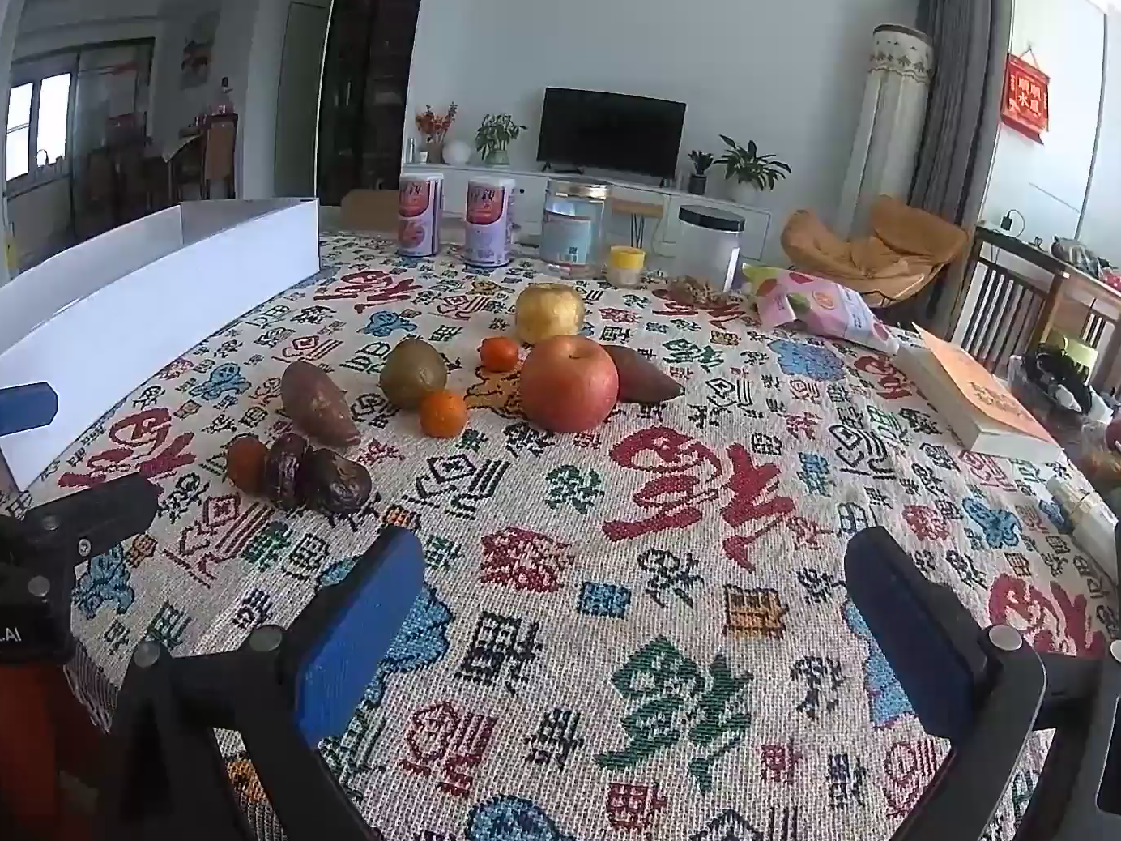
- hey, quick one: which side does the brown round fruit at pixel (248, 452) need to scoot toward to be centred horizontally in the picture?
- right
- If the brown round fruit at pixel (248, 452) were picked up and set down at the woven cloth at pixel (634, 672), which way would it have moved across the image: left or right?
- right
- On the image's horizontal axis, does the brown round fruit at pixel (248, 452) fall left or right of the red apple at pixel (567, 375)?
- left
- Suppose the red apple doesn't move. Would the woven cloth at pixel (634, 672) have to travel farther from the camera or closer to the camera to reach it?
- farther
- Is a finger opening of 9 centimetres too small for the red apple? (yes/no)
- no
